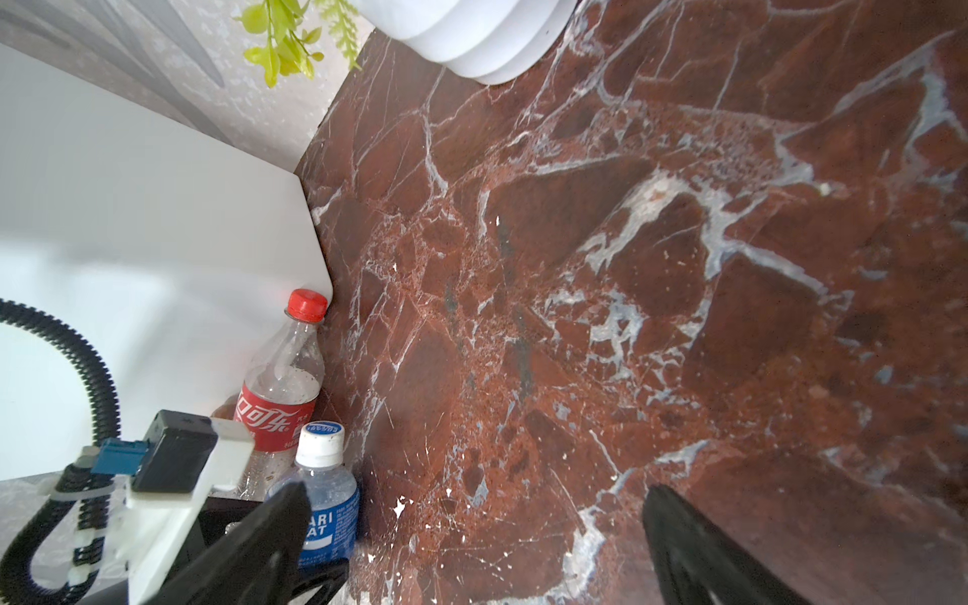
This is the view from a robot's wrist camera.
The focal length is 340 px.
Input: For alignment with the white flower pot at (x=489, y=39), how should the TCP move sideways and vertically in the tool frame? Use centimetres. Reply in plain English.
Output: In the plane perpendicular to the gripper's axis, the tool must move to align with the white flower pot by 1.2 cm right and 12.4 cm up.
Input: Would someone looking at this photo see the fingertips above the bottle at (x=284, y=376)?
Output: No.
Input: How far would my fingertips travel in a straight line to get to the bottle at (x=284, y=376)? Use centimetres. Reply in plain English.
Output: From the fingertips, the distance to the bottle at (x=284, y=376) comes to 25.2 cm.
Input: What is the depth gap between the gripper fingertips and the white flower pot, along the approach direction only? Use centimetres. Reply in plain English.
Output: The gripper's remaining advance to be level with the white flower pot is 15.5 cm.
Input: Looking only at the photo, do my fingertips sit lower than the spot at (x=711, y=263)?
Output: Yes.
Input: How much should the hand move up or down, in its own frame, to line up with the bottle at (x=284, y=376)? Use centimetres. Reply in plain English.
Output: The TCP, moving up or down in the gripper's own frame to center on the bottle at (x=284, y=376), needs to go 9.4 cm down.
